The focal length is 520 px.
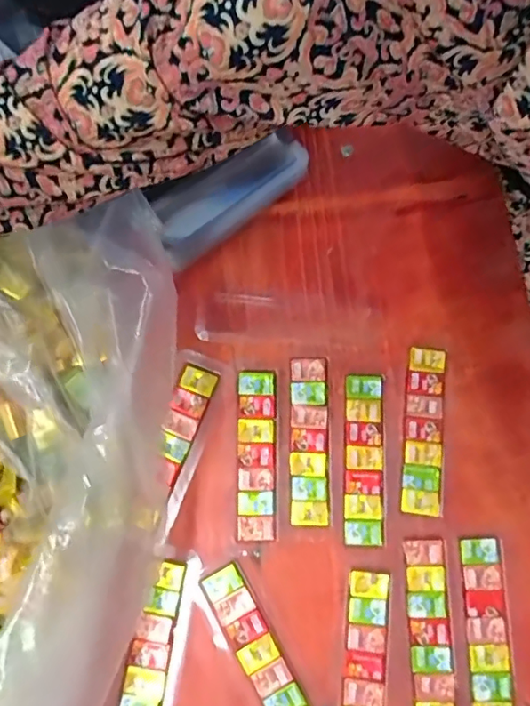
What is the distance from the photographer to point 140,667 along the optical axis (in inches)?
13.62

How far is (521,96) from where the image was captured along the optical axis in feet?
0.743

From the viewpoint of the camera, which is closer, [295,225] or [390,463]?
[390,463]

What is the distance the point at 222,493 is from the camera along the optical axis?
1.211ft

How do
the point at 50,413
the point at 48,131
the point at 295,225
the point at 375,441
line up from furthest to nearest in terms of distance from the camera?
the point at 295,225
the point at 375,441
the point at 50,413
the point at 48,131

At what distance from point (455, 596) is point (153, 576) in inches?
8.13

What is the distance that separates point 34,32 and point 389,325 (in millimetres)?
317

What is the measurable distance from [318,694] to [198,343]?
25.3cm

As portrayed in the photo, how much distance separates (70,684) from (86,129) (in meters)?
0.297

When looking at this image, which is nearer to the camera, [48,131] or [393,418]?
[48,131]

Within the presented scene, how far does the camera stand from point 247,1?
0.653 feet

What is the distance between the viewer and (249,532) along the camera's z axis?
0.361 metres

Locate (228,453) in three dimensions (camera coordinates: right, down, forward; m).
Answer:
(-0.027, 0.072, 0.375)

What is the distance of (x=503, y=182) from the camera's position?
419 mm

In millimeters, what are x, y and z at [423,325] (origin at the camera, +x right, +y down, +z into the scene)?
(122, -21, 398)

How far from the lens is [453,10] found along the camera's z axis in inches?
7.94

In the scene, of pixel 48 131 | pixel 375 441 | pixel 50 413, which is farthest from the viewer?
pixel 375 441

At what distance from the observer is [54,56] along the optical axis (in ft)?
0.746

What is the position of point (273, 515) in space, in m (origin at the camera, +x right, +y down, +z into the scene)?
(0.006, 0.113, 0.362)

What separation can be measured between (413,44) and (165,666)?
388 millimetres

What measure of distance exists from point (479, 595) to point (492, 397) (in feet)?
0.455

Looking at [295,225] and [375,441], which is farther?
[295,225]

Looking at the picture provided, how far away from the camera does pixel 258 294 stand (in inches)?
15.81
